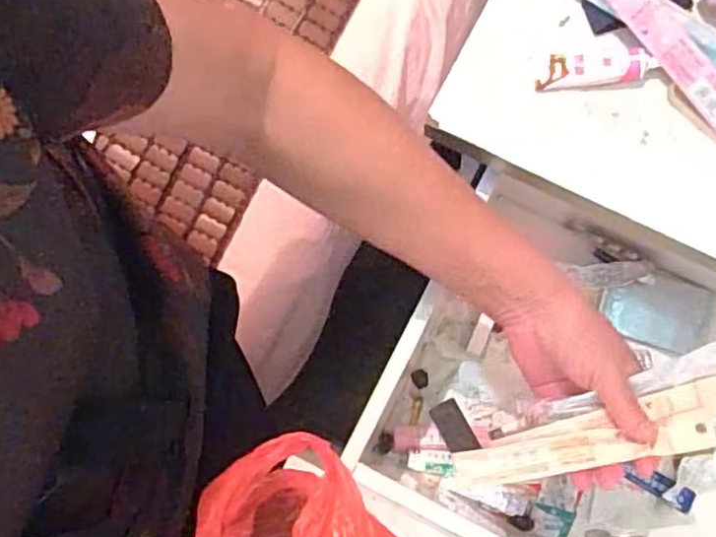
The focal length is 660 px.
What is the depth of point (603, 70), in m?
0.478
